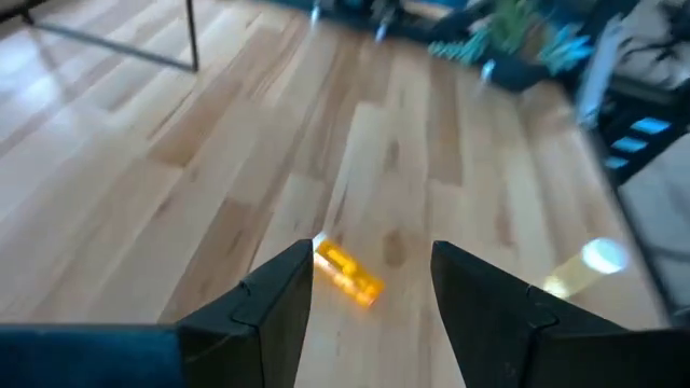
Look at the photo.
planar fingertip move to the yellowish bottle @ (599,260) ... 0.179 metres to the right, 0.078 metres down
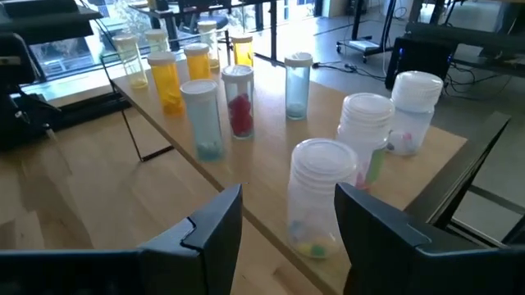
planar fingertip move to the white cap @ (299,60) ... 0.018 metres to the right, 0.046 metres up
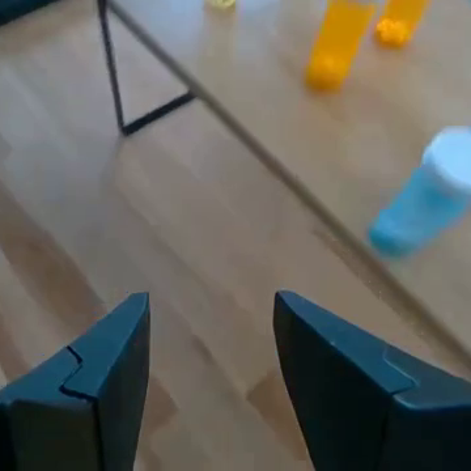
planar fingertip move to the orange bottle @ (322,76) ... 0.070 metres to the right, 0.056 metres up
